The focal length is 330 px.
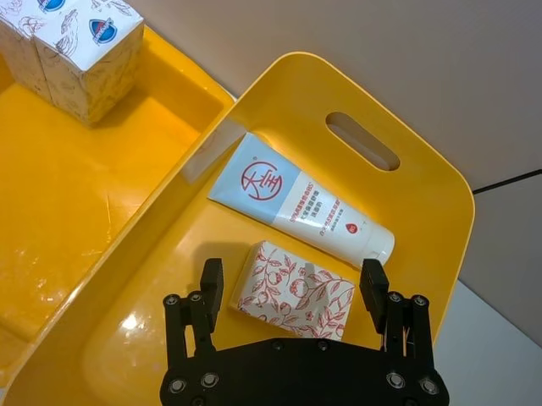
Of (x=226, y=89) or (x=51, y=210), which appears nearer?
(x=51, y=210)

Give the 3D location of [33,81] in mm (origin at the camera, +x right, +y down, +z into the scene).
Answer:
(-187, -95, 257)

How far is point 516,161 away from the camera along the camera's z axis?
0.769 ft

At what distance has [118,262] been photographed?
0.20 meters

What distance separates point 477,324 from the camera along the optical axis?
15.23 inches

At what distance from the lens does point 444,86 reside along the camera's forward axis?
0.22 metres

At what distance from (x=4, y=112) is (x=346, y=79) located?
0.915 feet

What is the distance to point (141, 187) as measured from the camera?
0.30 metres

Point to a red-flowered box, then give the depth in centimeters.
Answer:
(292, 292), 28.4 centimeters

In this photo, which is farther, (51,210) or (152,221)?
(51,210)

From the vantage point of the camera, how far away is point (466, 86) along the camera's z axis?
8.36 inches

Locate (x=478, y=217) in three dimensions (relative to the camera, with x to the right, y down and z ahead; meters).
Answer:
(0.187, 0.013, 0.299)

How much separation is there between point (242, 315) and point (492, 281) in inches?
10.77

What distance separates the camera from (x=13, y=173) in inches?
10.51

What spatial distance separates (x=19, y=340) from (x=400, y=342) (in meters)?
0.27

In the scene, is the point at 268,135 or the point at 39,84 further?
the point at 268,135

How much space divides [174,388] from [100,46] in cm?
20.7

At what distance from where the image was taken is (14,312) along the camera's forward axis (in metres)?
0.25
